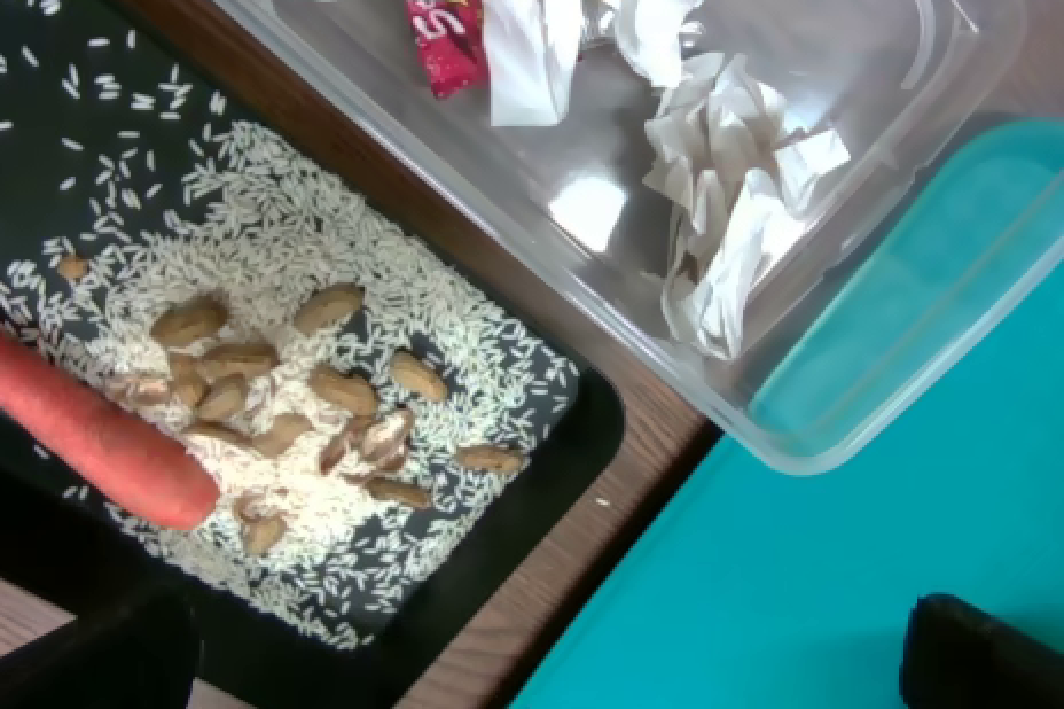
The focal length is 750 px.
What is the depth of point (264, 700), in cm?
29.5
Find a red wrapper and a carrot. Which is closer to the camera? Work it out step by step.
Red wrapper: at (446, 40), depth ≈ 22.6 cm
Carrot: at (47, 409), depth ≈ 26.3 cm
Depths: 22.6 < 26.3
Answer: red wrapper
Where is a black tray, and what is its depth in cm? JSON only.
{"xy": [574, 439], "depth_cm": 30.5}
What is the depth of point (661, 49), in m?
0.230
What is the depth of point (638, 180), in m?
0.283
